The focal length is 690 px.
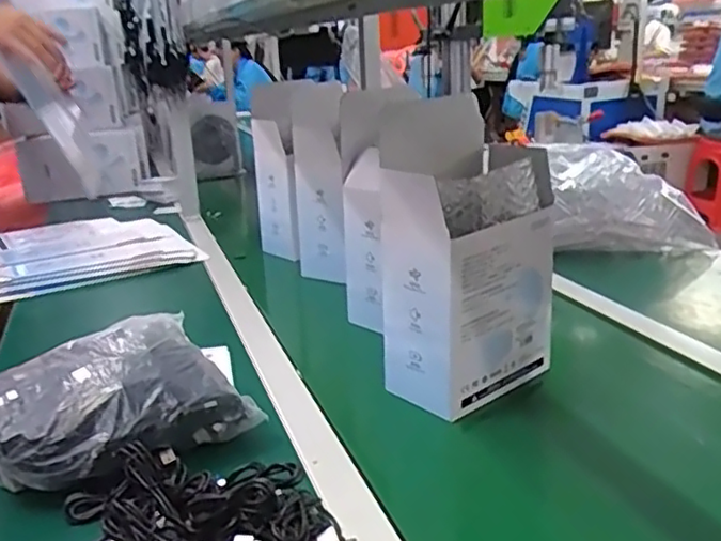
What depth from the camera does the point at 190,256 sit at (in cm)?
122.9

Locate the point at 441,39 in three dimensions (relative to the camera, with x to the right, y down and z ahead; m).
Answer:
(0.256, -0.732, 2.209)

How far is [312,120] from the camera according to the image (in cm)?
109.6

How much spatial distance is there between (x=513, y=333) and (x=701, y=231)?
0.597m

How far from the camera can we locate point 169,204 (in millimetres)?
1794

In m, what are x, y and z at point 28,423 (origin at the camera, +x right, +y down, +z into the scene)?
(-0.269, 0.124, 0.549)

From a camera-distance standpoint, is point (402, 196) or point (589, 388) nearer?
point (402, 196)

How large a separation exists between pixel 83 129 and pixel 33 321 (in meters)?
0.830

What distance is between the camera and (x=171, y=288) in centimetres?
112.0

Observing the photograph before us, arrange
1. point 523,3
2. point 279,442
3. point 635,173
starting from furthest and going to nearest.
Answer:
point 523,3 → point 635,173 → point 279,442

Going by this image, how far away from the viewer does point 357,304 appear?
94.5cm

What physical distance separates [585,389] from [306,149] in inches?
24.91

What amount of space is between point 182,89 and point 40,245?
0.506 m

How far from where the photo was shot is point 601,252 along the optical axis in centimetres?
119.7

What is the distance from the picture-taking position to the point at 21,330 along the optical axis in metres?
1.070

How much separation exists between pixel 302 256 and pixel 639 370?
1.933 feet

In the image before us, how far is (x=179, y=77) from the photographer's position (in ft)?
5.022

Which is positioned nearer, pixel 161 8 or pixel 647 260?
pixel 647 260

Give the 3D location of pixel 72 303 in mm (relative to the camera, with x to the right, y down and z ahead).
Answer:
(-455, 51, 1073)

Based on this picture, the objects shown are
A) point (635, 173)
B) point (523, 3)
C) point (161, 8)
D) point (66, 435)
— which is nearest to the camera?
point (66, 435)

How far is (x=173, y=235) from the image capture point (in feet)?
4.280

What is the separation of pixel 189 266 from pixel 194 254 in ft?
0.157

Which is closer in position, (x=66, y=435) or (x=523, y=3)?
(x=66, y=435)
